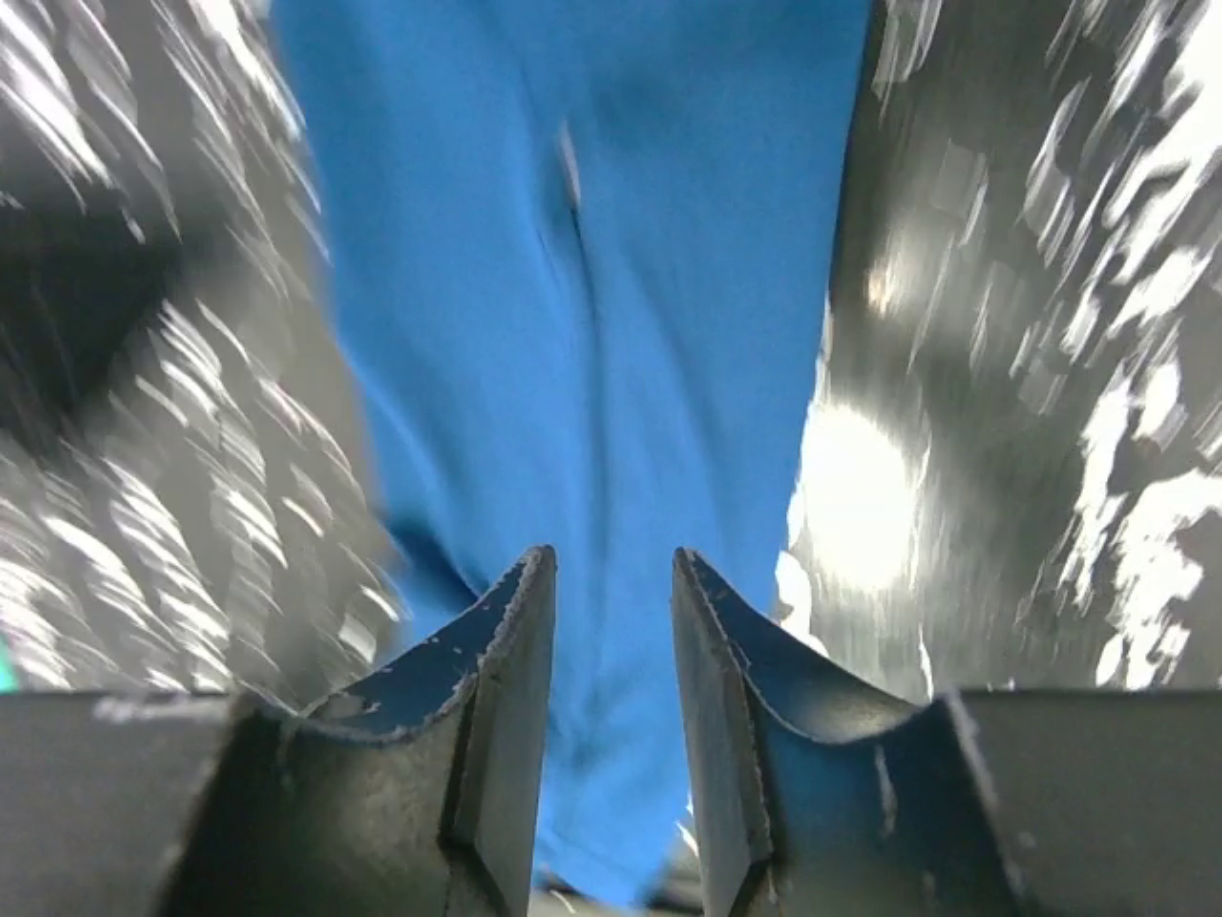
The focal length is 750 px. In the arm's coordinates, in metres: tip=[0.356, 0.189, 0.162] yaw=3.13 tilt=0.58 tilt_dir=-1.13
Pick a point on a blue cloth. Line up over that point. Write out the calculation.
Blue cloth: pixel (579, 342)
Spot straight below the gripper: (720, 389)
Offset right in the picture ~ -0.054 m
Offset up in the picture ~ 0.015 m
Picture right, in the arm's axes = (cos(yaw), sin(yaw)) = (cos(3.13), sin(3.13)) = (-1.000, 0.012)
Picture up, in the arm's axes = (-sin(yaw), cos(yaw)) = (-0.012, -1.000)
Move = offset right * picture right + offset up * picture up = -0.054 * (-1.000, 0.012) + 0.015 * (-0.012, -1.000) = (0.054, -0.016) m
New position = tip + move = (0.356, 0.189) + (0.054, -0.016) = (0.410, 0.173) m
Distance to move = sqrt(0.054**2 + (-0.016)**2) = 0.056 m
Lined up to begin with (within 0.02 m)? 0.056 >= 0.02, so no
